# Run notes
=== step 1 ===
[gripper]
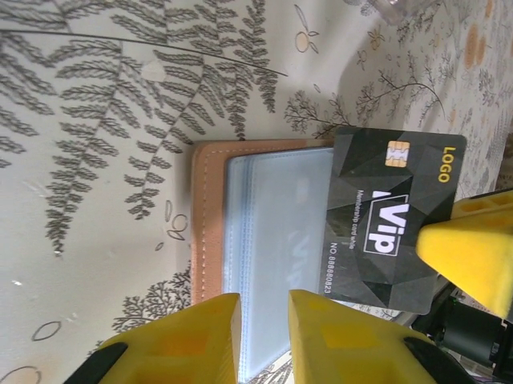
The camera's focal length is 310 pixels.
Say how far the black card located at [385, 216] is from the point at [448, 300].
~35 cm.
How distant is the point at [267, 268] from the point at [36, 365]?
~8 cm.
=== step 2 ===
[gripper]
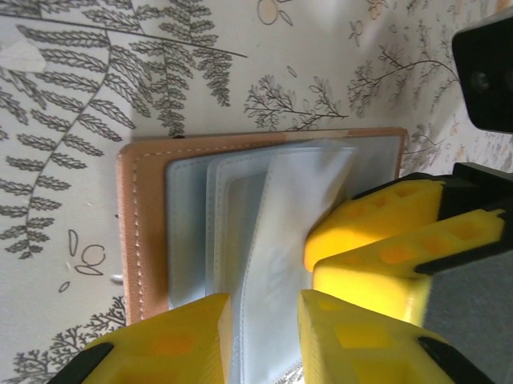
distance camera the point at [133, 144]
~8 cm.
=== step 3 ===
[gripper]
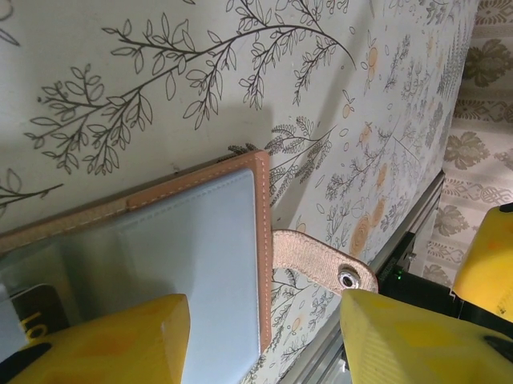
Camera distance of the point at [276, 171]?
~14 cm.
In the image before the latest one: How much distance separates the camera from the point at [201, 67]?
~9 cm.
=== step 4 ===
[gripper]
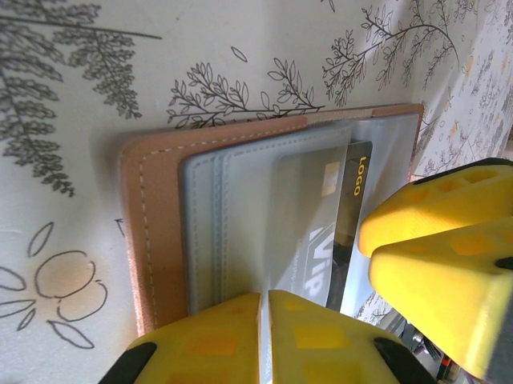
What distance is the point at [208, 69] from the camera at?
~7 cm.
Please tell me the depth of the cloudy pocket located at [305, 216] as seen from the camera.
~10 cm.
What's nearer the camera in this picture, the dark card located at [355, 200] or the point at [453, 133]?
The dark card located at [355, 200].
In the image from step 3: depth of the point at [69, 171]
~7 cm.
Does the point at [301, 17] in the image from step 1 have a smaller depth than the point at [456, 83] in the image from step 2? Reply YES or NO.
YES.
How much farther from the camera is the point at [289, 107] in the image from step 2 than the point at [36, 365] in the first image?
3 cm.
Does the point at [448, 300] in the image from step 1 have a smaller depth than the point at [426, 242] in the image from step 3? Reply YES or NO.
YES.
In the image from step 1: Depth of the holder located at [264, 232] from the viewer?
~12 cm.
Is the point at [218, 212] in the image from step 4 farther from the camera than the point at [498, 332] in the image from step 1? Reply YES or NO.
NO.
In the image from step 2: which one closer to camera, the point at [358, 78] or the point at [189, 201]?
The point at [189, 201].
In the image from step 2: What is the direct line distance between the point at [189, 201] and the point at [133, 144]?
~2 cm.
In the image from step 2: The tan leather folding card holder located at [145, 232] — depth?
~9 cm.
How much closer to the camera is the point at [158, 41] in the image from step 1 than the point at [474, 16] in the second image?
12 cm.
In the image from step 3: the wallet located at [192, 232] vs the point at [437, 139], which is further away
The point at [437, 139].
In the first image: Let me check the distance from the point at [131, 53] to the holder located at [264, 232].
~7 cm.
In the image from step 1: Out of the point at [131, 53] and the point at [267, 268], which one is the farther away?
The point at [267, 268].
